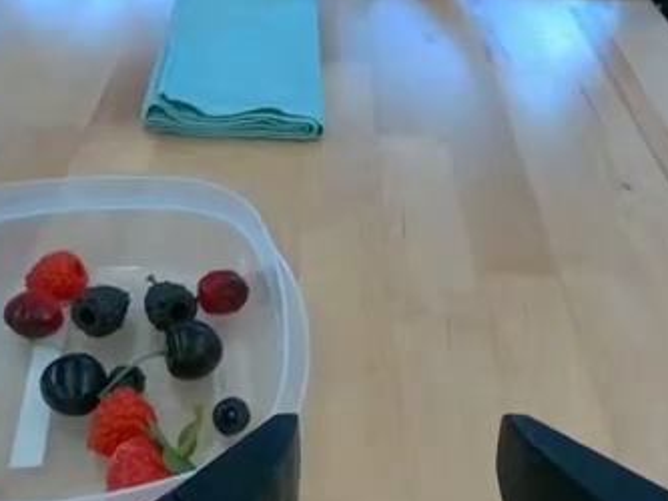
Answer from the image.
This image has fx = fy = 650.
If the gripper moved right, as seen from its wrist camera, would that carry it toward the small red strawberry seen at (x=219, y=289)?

no

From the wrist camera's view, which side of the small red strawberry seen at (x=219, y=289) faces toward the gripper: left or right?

right

